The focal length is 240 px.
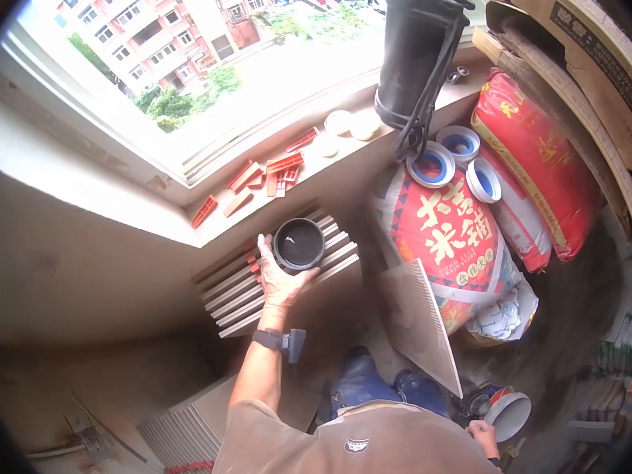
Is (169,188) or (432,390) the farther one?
(432,390)

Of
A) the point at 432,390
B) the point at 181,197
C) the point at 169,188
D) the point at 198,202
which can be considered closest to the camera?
the point at 169,188

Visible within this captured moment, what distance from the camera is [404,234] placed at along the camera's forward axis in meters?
0.592

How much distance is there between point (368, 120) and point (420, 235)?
0.298 m

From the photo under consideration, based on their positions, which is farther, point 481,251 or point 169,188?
point 481,251

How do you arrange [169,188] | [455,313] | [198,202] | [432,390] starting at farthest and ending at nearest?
[432,390], [455,313], [198,202], [169,188]

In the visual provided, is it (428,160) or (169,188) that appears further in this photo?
(428,160)

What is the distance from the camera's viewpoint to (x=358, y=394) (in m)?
0.523

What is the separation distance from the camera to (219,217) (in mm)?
476

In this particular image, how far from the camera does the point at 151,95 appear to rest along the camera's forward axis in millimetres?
6916

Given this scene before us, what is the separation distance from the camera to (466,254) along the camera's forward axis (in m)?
0.531

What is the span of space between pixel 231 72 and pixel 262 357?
869.6 centimetres

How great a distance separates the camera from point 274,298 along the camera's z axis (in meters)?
0.458

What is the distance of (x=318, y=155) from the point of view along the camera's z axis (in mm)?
474

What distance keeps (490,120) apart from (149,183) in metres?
0.773

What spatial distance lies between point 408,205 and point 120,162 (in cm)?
61.4

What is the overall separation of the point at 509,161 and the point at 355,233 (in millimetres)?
590

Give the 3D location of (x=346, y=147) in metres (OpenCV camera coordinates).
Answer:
(0.062, -0.184, 0.473)

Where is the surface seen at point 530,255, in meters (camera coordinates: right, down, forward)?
(0.665, 0.062, 0.536)

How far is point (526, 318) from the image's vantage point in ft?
1.936

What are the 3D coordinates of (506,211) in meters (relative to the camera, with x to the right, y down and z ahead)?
(0.566, -0.072, 0.562)

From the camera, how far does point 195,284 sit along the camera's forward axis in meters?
0.571

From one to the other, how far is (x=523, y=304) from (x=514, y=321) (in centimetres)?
7.5
